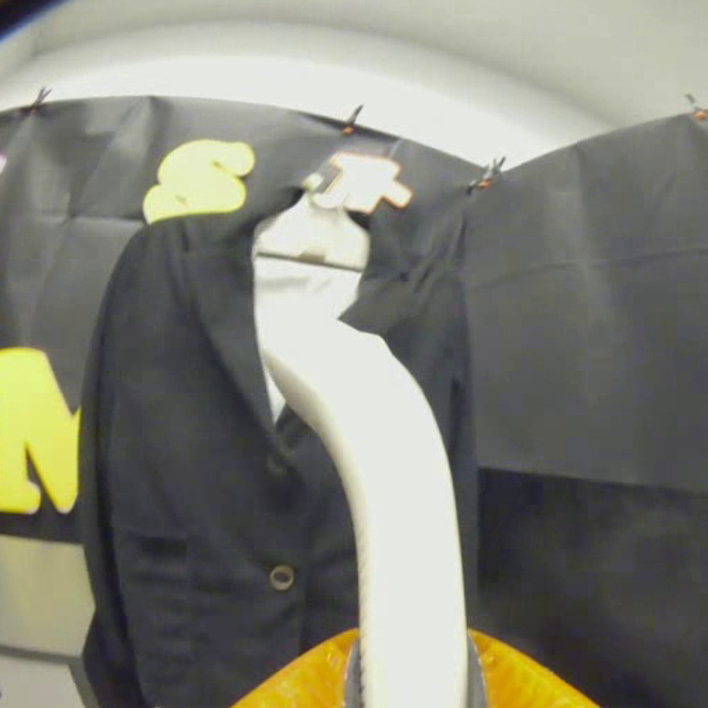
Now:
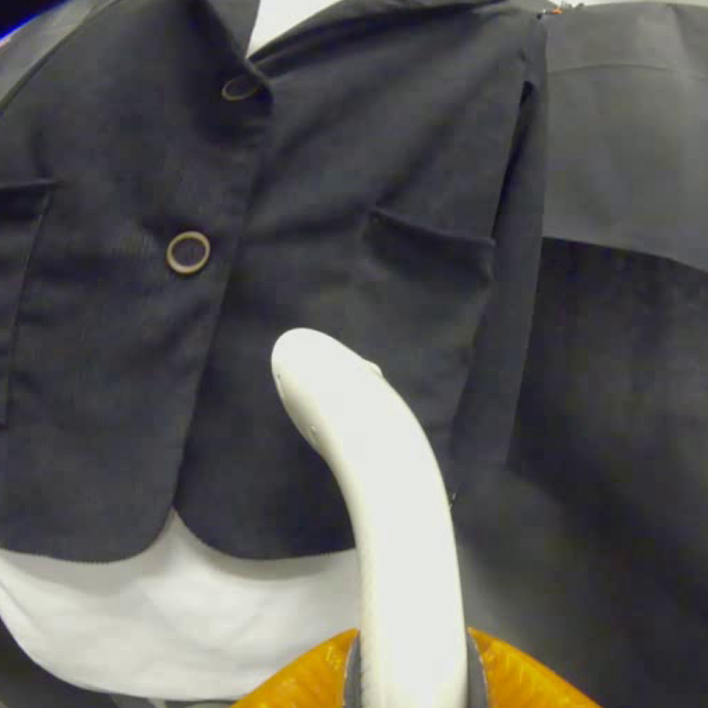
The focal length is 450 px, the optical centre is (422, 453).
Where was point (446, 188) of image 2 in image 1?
hidden
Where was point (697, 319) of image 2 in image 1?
[606, 515]
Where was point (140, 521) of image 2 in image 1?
hidden
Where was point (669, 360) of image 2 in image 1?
[592, 546]
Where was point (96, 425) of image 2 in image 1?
[249, 664]
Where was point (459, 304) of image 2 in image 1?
hidden
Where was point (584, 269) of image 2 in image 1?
[524, 485]
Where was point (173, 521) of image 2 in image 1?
hidden
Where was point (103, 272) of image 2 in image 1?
[236, 589]
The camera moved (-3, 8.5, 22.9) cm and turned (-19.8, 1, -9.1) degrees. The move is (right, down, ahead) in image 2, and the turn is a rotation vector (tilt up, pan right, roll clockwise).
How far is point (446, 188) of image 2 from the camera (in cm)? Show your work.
Match in image 1: hidden, so can't triangulate
Depth by eye ~ 23.5 cm
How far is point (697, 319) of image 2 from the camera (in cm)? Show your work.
Match in image 1: (606, 515)
Lens distortion: too large to triangulate
Depth by eye ~ 36.8 cm
